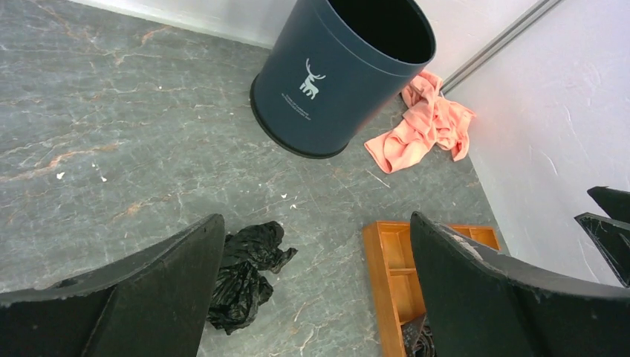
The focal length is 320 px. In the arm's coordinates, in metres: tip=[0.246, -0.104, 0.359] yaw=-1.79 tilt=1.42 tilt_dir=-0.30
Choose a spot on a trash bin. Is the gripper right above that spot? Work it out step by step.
Trash bin: at (355, 46)
Spot straight below the gripper: (194, 312)
Gap right in the image ≈ 0.108 m
Gap up in the image ≈ 0.300 m
Image right, in the arm's axes = (cos(yaw), sin(yaw)) = (cos(-1.79), sin(-1.79)) = (-0.217, -0.976)
Image up, in the arm's axes = (-sin(yaw), cos(yaw)) = (0.976, -0.217)
Move = gap right × image right + gap up × image up = 0.108 × (-0.217, -0.976) + 0.300 × (0.976, -0.217) = (0.269, -0.171) m
New position = tip + move = (0.246, -0.104) + (0.269, -0.171) = (0.515, -0.275) m
Distance to move = √(0.269² + (-0.171)²) = 0.319 m
Lined up (within 0.02 m)? 0.319 ≥ 0.02, so no
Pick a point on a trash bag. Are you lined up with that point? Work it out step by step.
Trash bag: at (252, 253)
Spot straight below the gripper: (194, 312)
Gap right in the image ≈ 0.048 m
Gap up in the image ≈ 0.064 m
Image right, in the arm's axes = (cos(yaw), sin(yaw)) = (cos(-1.79), sin(-1.79)) = (-0.217, -0.976)
Image up, in the arm's axes = (-sin(yaw), cos(yaw)) = (0.976, -0.217)
Move = gap right × image right + gap up × image up = 0.048 × (-0.217, -0.976) + 0.064 × (0.976, -0.217) = (0.052, -0.061) m
New position = tip + move = (0.246, -0.104) + (0.052, -0.061) = (0.298, -0.165) m
Distance to move = √(0.052² + (-0.061)²) = 0.080 m
Lined up (within 0.02 m)? 0.080 ≥ 0.02, so no
